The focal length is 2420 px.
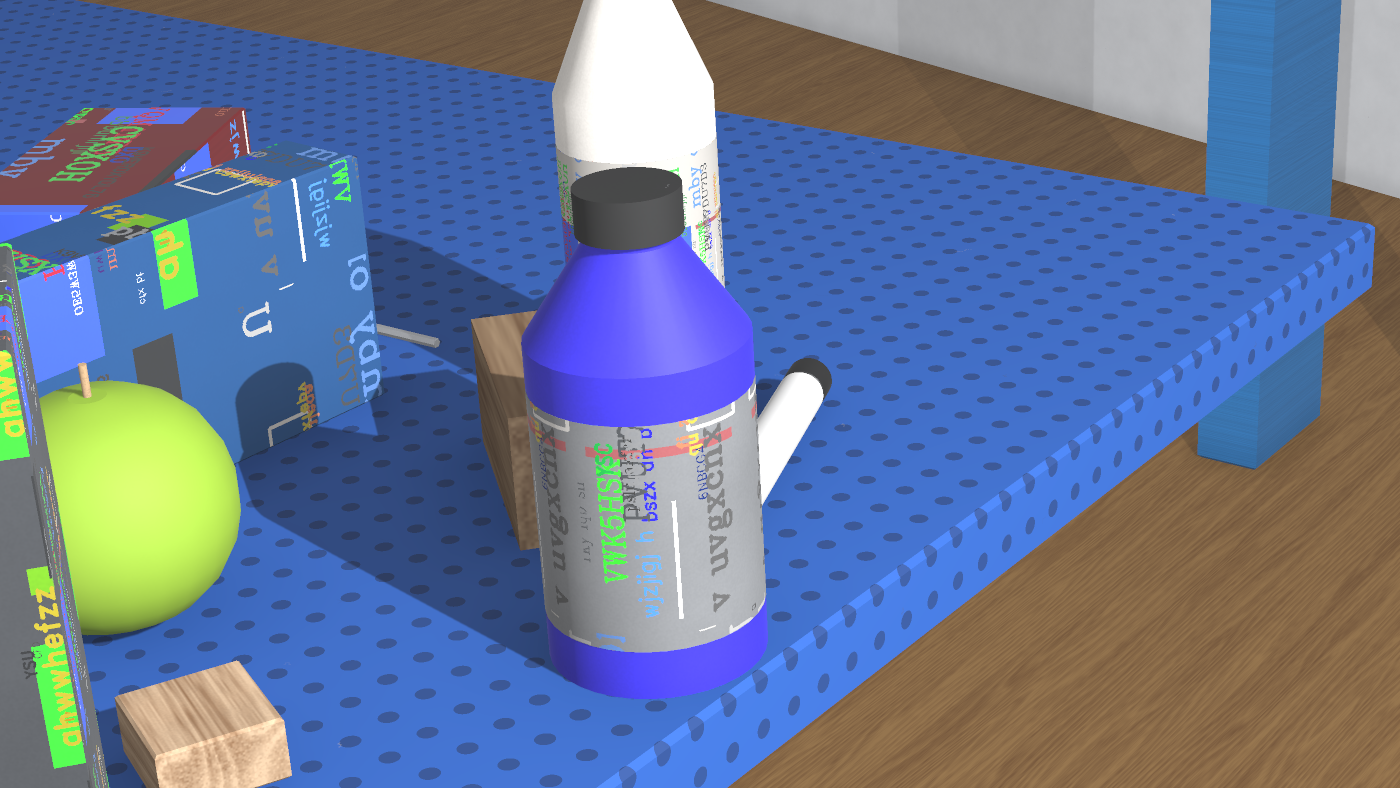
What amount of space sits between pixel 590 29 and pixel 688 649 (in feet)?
0.736

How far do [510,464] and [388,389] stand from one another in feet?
0.473

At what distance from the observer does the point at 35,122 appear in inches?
48.31

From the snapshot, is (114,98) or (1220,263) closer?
(1220,263)

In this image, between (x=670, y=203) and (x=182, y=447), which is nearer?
(x=670, y=203)

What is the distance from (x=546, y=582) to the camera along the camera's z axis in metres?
0.684

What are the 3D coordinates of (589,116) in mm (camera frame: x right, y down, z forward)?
(-36, -90, 787)

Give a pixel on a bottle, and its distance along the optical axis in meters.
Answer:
(645, 452), 0.645 meters

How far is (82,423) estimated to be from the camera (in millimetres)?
697

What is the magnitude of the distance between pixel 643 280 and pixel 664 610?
0.304 feet

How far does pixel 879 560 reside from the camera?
29.28 inches

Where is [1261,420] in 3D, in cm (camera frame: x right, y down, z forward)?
(61.3, 2.9, 264.3)

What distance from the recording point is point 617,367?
637 mm

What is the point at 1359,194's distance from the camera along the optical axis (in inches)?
136.18

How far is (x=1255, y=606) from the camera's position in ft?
7.833

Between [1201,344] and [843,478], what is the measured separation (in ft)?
0.548

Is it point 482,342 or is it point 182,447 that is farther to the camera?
point 482,342

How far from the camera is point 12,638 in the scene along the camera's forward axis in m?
0.480
